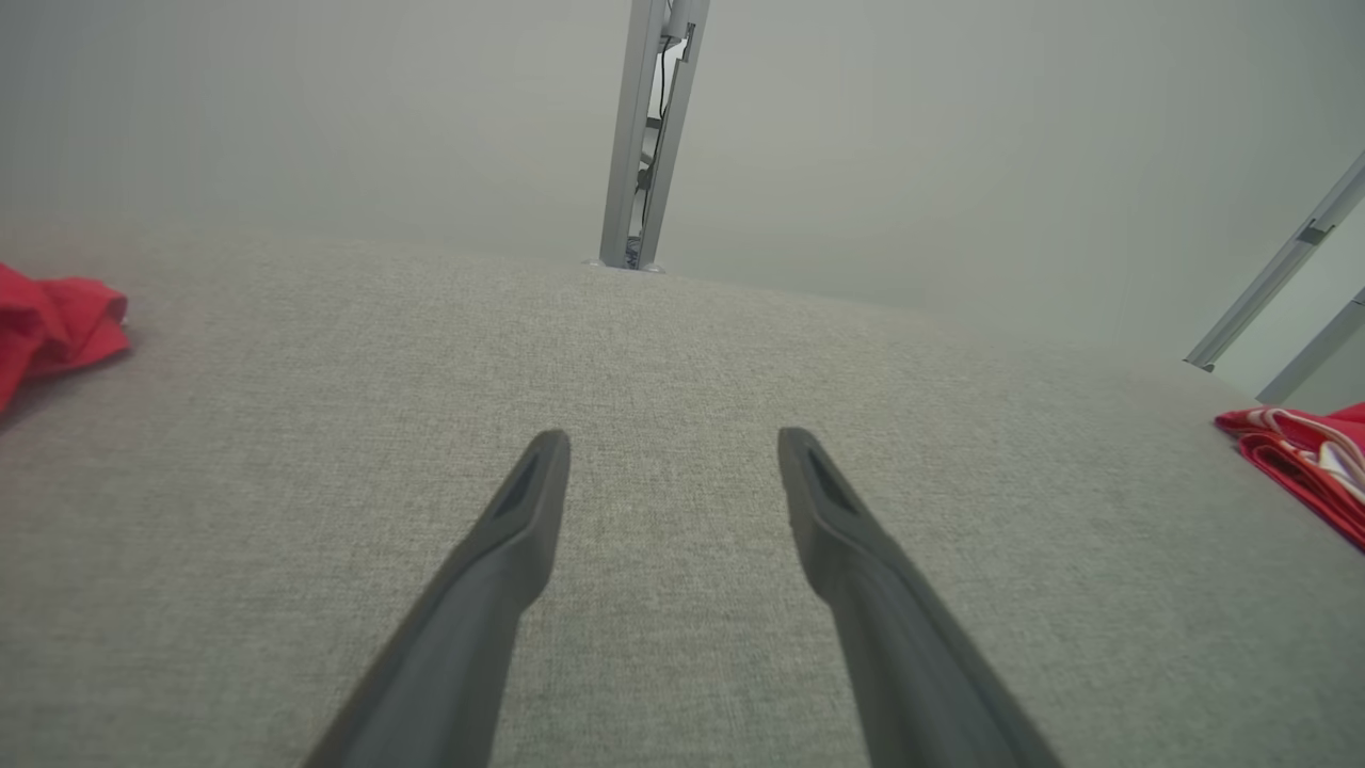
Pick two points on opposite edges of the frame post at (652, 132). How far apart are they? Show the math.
Actual size: about 7.3 cm
Endpoints: (615, 127), (681, 136)
Size in the image = sqrt((681 - 615)^2 + (136 - 127)^2) = 67 px
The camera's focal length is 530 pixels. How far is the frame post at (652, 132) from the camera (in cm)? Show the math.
Depth = focal length * actual size / size in the image = 530 * 7.3 / 67 = 57.7 cm
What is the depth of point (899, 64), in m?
0.57
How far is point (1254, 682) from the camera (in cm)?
17.3
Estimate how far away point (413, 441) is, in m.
0.18
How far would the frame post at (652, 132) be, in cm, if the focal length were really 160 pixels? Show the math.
Depth = focal length * actual size / size in the image = 160 * 7.3 / 67 = 17.4 cm
